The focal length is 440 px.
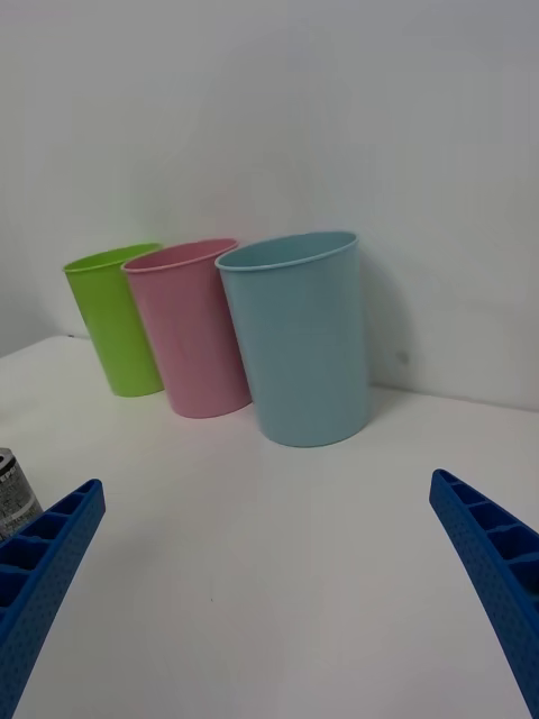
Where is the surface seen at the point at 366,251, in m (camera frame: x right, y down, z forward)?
(0.127, -0.139, 0.550)

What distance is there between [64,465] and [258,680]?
40.0cm

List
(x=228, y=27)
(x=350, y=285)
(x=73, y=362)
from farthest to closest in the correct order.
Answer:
(x=73, y=362) → (x=228, y=27) → (x=350, y=285)

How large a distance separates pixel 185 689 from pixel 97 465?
1.083 feet

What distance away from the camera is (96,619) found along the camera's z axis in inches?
14.26

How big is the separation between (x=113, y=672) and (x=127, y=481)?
0.232m

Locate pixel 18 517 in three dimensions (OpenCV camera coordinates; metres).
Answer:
(-0.243, 0.153, 0.432)

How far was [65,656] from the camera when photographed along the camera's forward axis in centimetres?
33.7

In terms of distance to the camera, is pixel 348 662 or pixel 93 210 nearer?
pixel 348 662

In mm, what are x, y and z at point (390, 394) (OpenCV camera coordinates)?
(169, 43, 595)

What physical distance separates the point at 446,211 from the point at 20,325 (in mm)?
1237

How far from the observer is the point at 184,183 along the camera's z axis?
2.215ft

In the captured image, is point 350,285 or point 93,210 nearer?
point 350,285

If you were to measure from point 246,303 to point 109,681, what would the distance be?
0.338 m

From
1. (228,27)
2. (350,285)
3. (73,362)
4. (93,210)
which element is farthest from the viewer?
(73,362)

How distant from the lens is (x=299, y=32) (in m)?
0.485

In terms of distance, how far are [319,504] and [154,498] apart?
185 mm

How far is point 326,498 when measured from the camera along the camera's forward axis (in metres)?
0.440

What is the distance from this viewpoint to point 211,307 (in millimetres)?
567

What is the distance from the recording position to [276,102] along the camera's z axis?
534 mm

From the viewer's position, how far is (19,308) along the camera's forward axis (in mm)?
1252

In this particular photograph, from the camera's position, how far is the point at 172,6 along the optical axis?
560 mm

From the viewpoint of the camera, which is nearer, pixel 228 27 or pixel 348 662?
pixel 348 662
